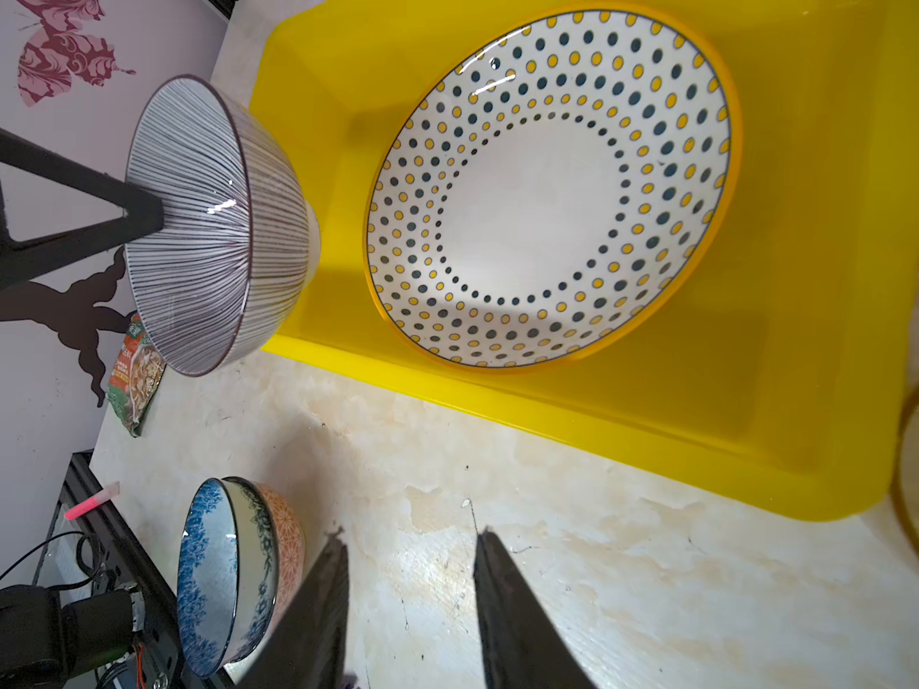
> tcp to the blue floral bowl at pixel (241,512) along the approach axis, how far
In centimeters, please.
roughly 13cm
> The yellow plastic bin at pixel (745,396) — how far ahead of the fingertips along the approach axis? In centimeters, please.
roughly 9cm
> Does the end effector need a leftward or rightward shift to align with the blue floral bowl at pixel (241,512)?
left
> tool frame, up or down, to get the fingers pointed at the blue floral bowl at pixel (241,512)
down
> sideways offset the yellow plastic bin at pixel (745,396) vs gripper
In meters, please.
0.17m right
